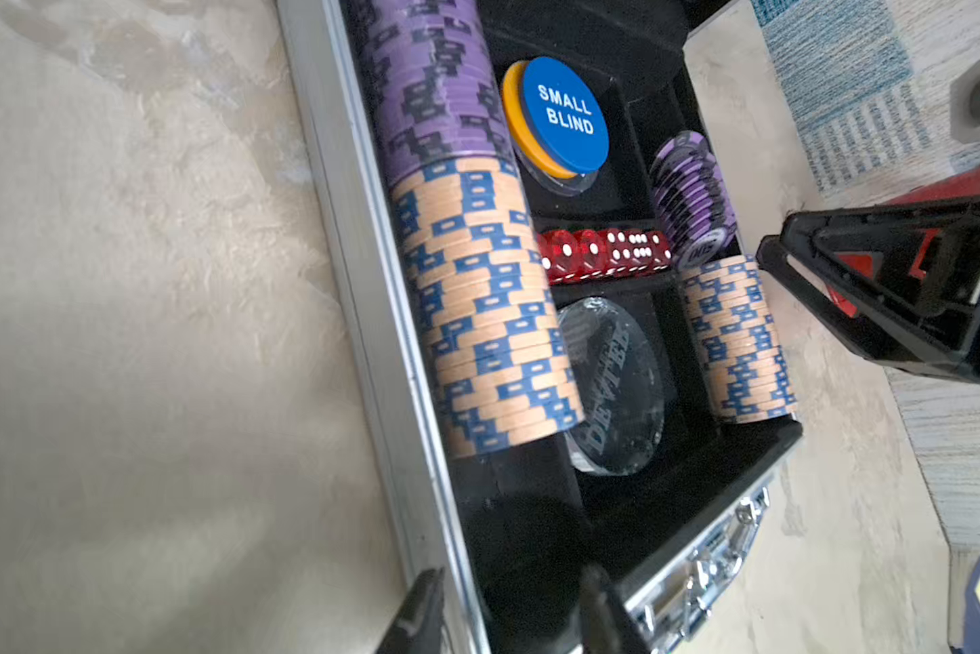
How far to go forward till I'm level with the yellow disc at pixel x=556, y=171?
120 millimetres from the fingertips.
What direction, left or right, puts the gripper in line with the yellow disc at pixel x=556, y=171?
Pretty sure it's right.
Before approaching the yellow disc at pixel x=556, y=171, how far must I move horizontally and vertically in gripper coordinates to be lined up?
You'd move 15 millimetres right and 59 millimetres up.
